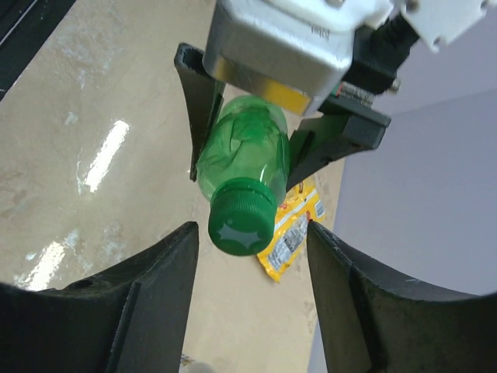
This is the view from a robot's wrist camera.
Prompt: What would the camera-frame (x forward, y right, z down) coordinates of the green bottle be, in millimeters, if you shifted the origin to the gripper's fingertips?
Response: 18, -4, -33

